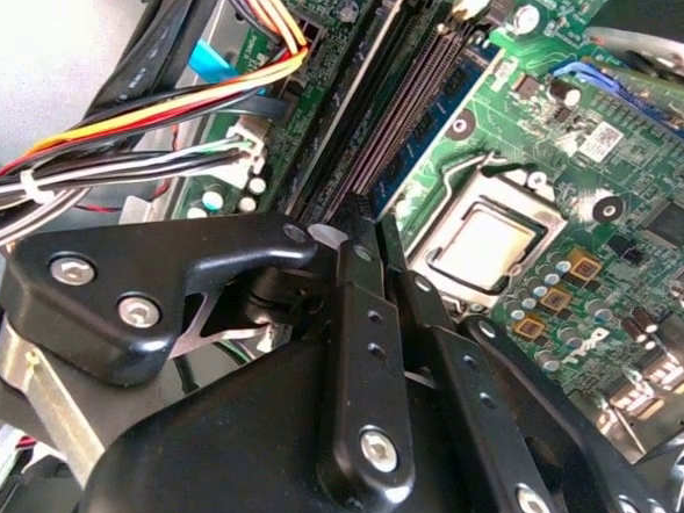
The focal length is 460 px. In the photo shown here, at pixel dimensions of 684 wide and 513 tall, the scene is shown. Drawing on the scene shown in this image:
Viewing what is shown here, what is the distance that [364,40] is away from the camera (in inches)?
5.65

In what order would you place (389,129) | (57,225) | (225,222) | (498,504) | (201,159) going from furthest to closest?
(57,225) > (389,129) > (201,159) > (225,222) > (498,504)

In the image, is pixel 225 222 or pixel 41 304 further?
pixel 225 222

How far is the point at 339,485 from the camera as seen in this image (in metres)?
0.063

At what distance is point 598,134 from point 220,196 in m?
0.144

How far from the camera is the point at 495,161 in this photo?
6.92 inches

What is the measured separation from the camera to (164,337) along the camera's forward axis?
7.1cm

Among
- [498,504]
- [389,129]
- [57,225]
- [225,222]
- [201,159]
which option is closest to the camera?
[498,504]

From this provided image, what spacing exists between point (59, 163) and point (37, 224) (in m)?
0.023

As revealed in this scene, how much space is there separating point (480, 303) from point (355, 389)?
0.145 m

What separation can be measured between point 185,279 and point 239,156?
0.072 m

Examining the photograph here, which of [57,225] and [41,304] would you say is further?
[57,225]

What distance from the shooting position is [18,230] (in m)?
0.126

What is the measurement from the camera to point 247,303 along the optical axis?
113 mm

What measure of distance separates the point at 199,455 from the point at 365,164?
0.422 feet

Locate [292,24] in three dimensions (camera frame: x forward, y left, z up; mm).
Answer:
(118, 13, 60)

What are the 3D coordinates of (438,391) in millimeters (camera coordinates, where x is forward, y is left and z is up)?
(91, -19, -27)

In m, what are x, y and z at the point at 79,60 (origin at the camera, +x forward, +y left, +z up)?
(0.169, 0.099, 0.074)

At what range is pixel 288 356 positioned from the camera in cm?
8.4

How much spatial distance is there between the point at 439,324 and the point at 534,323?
12.0 cm

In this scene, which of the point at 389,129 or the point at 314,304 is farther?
the point at 389,129

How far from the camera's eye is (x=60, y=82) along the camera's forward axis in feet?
0.565

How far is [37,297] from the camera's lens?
6.7 cm
